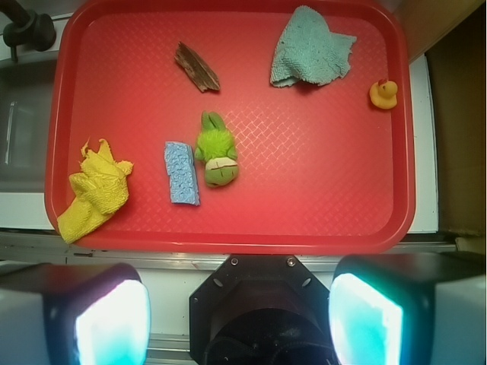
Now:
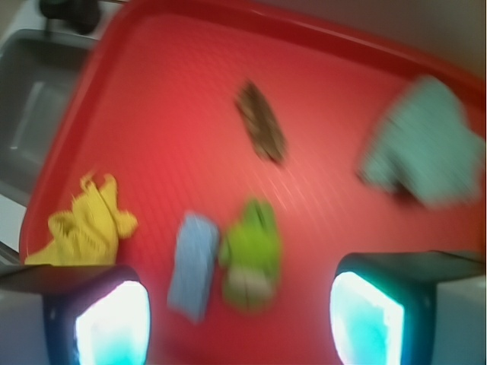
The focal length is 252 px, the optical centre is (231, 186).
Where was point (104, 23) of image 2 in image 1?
[59, 36]
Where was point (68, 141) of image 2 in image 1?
[60, 125]
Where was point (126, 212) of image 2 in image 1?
[122, 160]
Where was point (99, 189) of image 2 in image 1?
[96, 152]
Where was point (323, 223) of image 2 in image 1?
[258, 121]
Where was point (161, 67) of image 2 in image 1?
[113, 53]
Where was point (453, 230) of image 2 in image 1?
[347, 99]
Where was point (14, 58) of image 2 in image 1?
out of view
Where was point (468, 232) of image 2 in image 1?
[358, 97]
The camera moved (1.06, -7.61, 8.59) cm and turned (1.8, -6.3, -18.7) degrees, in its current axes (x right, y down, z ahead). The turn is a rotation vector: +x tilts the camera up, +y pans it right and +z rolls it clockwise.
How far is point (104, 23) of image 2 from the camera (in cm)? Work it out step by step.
Same point in image 1: (59, 36)
Lens distortion: too large to triangulate
Depth ≈ 24.0 cm
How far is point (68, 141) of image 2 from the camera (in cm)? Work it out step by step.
Same point in image 1: (60, 125)
Lens distortion: too large to triangulate
Depth ≈ 21.7 cm
